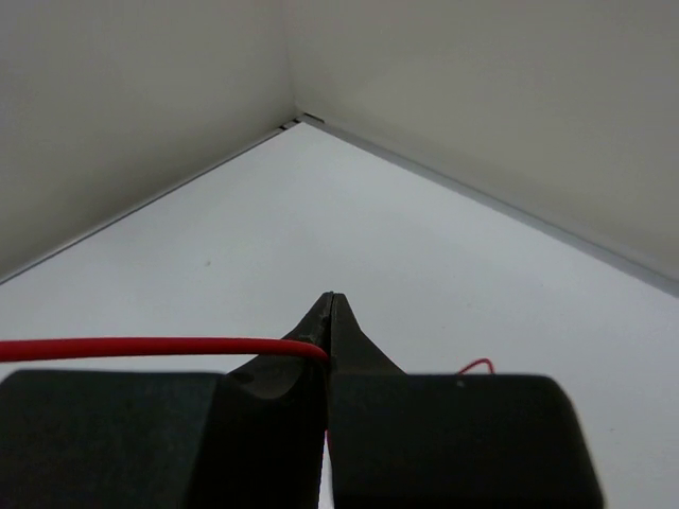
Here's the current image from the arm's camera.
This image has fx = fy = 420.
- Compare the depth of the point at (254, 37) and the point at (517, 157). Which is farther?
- The point at (254, 37)
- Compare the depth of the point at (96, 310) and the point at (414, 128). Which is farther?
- The point at (414, 128)
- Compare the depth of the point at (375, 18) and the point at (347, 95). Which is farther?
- The point at (347, 95)
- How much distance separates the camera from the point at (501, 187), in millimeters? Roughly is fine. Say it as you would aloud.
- Five hundred twenty-four millimetres
